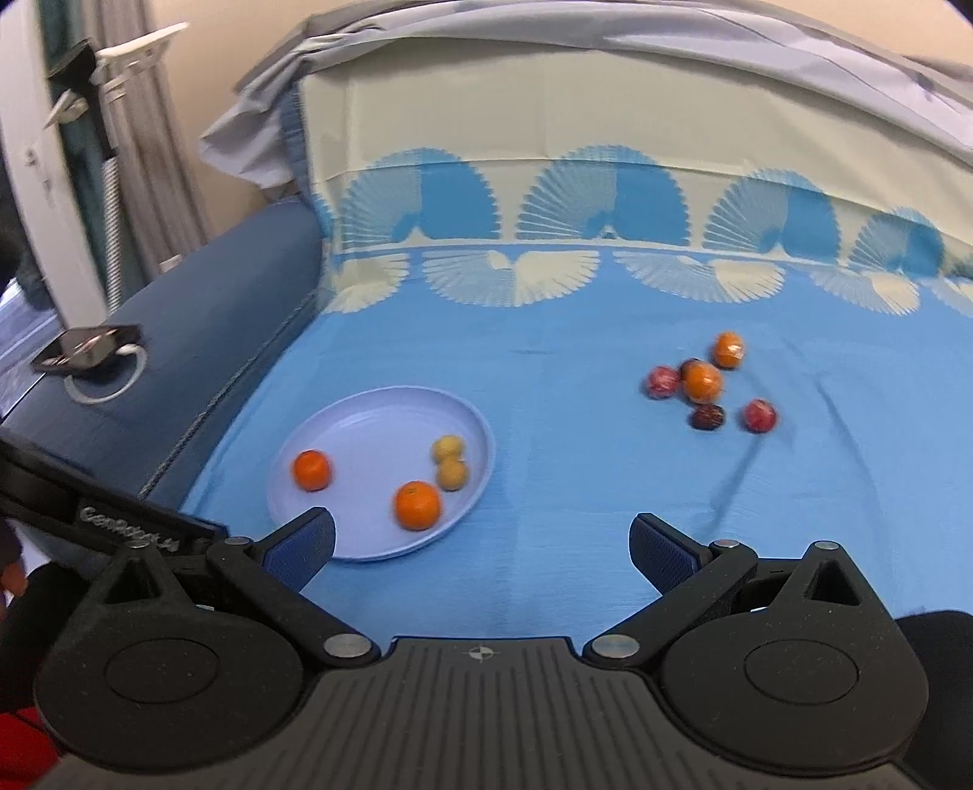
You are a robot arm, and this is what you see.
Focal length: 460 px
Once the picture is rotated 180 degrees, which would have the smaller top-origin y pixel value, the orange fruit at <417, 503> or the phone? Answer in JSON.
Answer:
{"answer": "the orange fruit"}
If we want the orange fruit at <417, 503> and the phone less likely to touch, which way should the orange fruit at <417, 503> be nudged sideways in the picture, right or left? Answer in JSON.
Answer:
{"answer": "right"}
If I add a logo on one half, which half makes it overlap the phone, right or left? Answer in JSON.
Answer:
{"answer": "left"}
